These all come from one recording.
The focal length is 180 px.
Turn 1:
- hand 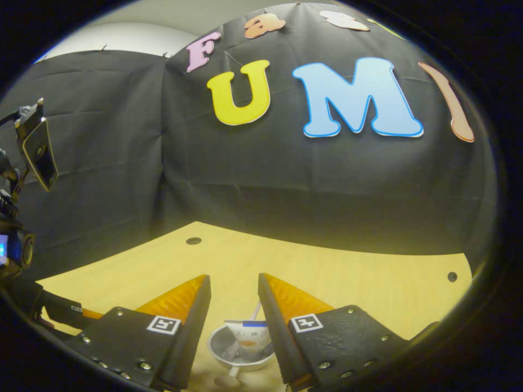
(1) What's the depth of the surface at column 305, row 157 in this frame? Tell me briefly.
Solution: 51.7 centimetres, roughly.
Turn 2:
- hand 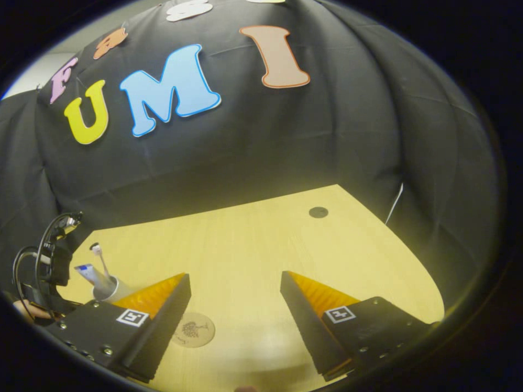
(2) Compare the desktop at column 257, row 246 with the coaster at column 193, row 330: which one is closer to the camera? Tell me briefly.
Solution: The coaster, it seems.
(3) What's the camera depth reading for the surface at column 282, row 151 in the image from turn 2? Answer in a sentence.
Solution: It's 55.6 centimetres away.
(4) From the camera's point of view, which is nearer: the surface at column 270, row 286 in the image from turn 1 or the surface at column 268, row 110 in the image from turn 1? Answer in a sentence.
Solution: It looks like the surface at column 270, row 286 in the image from turn 1 is nearer.
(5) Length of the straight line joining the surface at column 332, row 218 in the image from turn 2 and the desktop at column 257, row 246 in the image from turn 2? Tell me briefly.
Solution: About 21.4 centimetres apart.
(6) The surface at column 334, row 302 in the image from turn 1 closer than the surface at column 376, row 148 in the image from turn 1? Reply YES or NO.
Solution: YES
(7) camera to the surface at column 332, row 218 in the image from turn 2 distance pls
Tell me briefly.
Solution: 44.4 centimetres or so.
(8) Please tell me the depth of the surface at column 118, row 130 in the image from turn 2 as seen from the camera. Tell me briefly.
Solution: 46.5 centimetres, roughly.
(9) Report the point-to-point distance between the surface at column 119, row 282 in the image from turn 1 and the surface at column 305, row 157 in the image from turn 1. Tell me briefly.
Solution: Looks like 62.5 centimetres.
